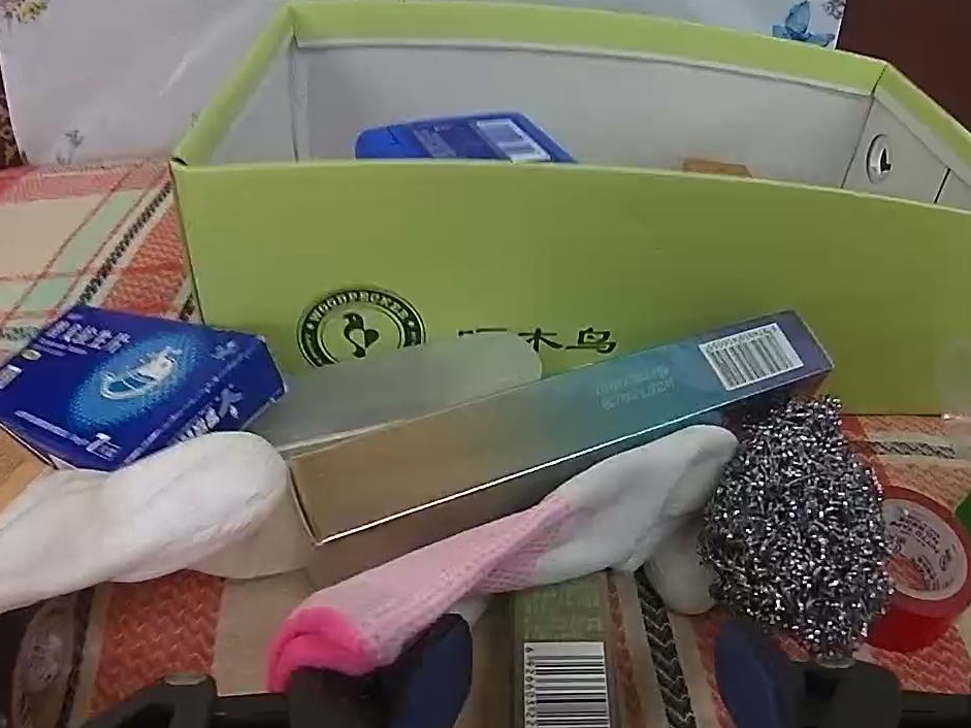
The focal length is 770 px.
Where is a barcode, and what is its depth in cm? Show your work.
Location: (567, 696)
Edges: (524, 707), (608, 705)
Size in pixels = sqrt((608 - 524)**2 + (707 - 705)**2) = 84 px
Physical size ~ 1.7 cm
Distance from the camera = focal length * physical size / size in pixels = 770 * 1.7 / 84 = 15.6 cm
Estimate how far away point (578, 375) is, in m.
0.183
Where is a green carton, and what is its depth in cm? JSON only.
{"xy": [876, 221], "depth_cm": 20.1}
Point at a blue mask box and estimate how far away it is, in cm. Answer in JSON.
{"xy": [102, 389], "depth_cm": 17.5}
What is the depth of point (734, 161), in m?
0.345
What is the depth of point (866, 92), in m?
0.326
